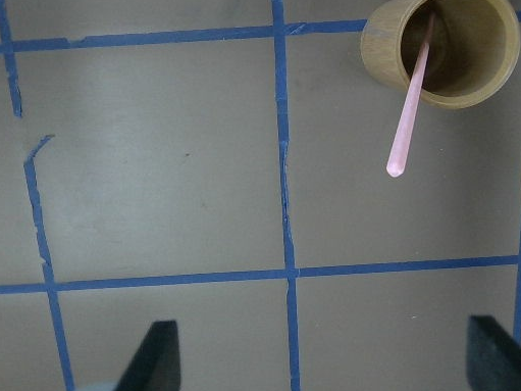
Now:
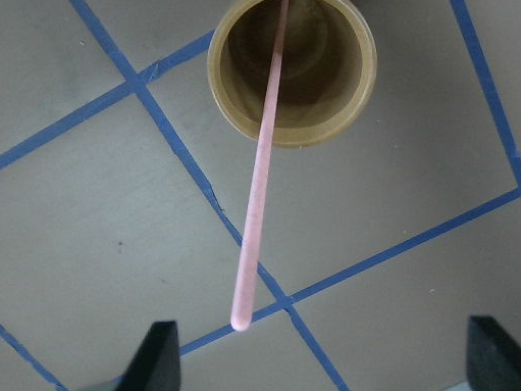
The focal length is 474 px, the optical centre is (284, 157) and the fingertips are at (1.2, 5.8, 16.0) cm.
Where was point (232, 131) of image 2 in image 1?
[330, 105]
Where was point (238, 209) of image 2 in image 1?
[297, 172]
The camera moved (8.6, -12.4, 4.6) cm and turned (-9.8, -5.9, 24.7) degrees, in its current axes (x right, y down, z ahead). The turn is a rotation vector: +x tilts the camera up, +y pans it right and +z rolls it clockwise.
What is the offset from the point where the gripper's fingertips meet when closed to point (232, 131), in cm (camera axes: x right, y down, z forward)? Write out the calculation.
In image 1: (330, 105)
Lens distortion: small
With the camera's turn undone = (330, 105) rotated by (9.8, 5.9, -24.7) degrees = (336, -4)
Disparity in y = -4 − 131 = -135 px
Pixels from centre = -4 − 157 = -161 px
Depth = (focal length × move down − pixels from centre × move ahead) / disparity = (474 × (-12.4) − (-161) × 4.6) / (-135) = (-5877.6 − (-740.6)) / (-135) = -5137 / (-135) = 38.1 cm
Right of the camera = (x − centre x) × depth / focal length = (232 − 284) × 38.1 / 474 = -4.2 cm
Down from the camera = (y − centre y) × depth / focal length = (131 − 157) × 38.1 / 474 = -2.1 cm
From the fingertips = (right, down, depth) − fingertips = (-4.2, -2.1, 38.1) − (1.2, 5.8, 16.0) = (-5.4, -7.9, 22.1) cm
If I closed now, would that point be between the fingertips? no
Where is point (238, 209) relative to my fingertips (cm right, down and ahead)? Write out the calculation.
In image 1: (297, 172)
Lens distortion: small
With the camera's turn undone = (297, 172) rotated by (9.8, 5.9, -24.7) degrees = (333, 75)
Disparity in y = 75 − 209 = -134 px
Pixels from centre = 75 − 157 = -82 px
Depth = (focal length × move down − pixels from centre × move ahead) / disparity = (474 × (-12.4) − (-82) × 4.6) / (-134) = (-5877.6 − (-377.2)) / (-134) = -5500.4 / (-134) = 41.0 cm
Right of the camera = (x − centre x) × depth / focal length = (238 − 284) × 41.0 / 474 = -4.0 cm
Down from the camera = (y − centre y) × depth / focal length = (209 − 157) × 41.0 / 474 = 4.5 cm
From the fingertips = (right, down, depth) − fingertips = (-4.0, 4.5, 41.0) − (1.2, 5.8, 16.0) = (-5.2, -1.3, 25.0) cm
If I closed now, would that point be between the fingertips? no
